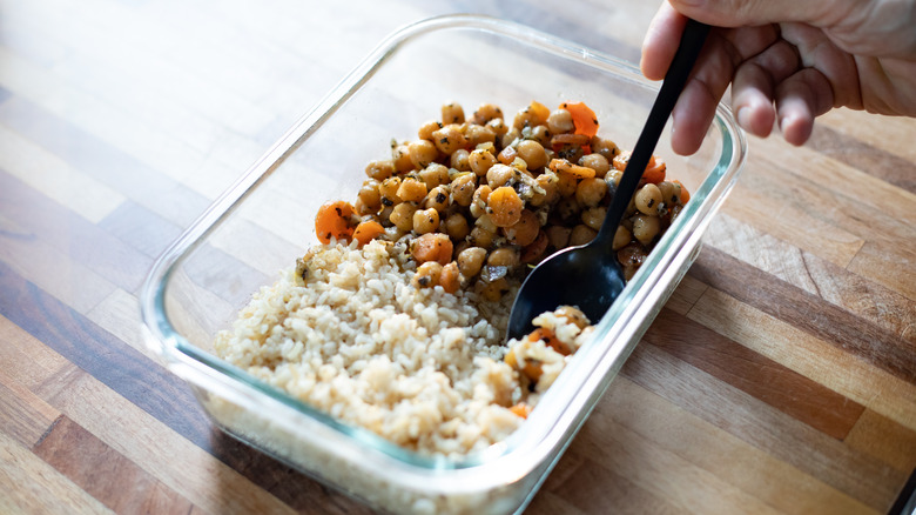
Question: Check whether the width of the container rim is under 71 mm. (yes/no)
Answer: No.

Question: Depth to the cooked white rice, please. Answer in mm. Roughly is fine.
Answer: The camera is 375 mm from the cooked white rice.

